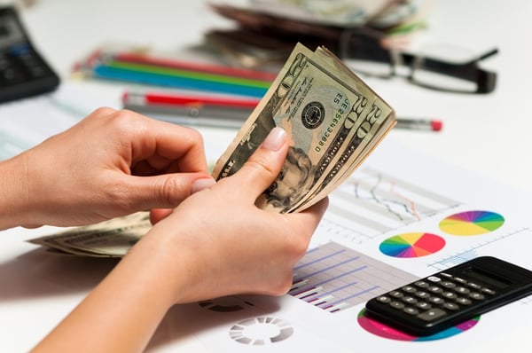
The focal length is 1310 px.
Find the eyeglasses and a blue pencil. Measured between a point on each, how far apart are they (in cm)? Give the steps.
Eyeglasses: pixel (417, 66), depth ≈ 116.9 cm
Blue pencil: pixel (176, 81), depth ≈ 116.4 cm
Difference in the image plane ≈ 21.6 cm
Depth difference = 116.9 - 116.4 = 0.5 cm
Distance = √(difference in the image plane² + depth difference²) = √(21.6² + 0.5²) = 21.6 cm
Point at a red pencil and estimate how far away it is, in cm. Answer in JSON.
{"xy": [196, 66], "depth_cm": 117.7}
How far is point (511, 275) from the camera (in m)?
0.809
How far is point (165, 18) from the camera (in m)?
1.390
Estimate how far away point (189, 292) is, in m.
0.773
